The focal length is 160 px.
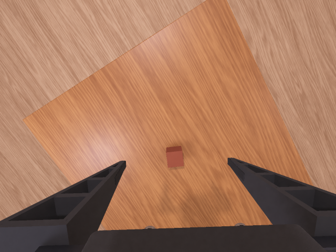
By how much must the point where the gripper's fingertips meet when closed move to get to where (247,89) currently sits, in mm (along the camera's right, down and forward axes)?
(190, -126, 243)

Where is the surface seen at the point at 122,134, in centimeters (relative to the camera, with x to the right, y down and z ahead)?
(-12.0, 2.4, 42.5)

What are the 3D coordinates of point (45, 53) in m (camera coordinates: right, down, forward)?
(-0.941, -0.560, 1.240)

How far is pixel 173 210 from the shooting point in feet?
1.526

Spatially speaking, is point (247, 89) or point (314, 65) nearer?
point (247, 89)

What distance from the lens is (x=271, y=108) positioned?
1.350ft

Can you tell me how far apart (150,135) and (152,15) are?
114.3 centimetres

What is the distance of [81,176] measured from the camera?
446mm

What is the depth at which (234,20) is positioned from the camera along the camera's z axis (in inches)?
14.76

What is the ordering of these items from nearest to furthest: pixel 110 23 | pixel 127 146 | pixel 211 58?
pixel 211 58 → pixel 127 146 → pixel 110 23

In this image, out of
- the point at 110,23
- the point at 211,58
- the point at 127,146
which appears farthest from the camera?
the point at 110,23

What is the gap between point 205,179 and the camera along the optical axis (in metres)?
0.447

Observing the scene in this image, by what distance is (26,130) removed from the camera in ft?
4.431

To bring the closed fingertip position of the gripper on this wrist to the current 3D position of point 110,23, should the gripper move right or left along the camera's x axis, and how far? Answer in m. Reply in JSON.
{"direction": "left", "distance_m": 0.438}

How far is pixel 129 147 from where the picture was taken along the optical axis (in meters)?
0.431

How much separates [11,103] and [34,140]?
13.46 inches

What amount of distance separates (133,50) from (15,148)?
1.622 m

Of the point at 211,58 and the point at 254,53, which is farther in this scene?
the point at 254,53

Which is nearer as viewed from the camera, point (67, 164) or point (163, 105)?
point (163, 105)

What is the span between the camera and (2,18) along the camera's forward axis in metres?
1.197

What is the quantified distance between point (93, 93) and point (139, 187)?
27.9cm

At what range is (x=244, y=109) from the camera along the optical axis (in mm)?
412

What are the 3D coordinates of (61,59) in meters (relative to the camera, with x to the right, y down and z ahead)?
(-0.828, -0.519, 1.248)

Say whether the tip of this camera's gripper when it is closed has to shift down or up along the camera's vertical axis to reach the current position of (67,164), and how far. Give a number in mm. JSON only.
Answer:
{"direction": "down", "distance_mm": 68}

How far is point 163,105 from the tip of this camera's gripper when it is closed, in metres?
0.266

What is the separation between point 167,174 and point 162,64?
0.291m

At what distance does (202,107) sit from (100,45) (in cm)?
116.4
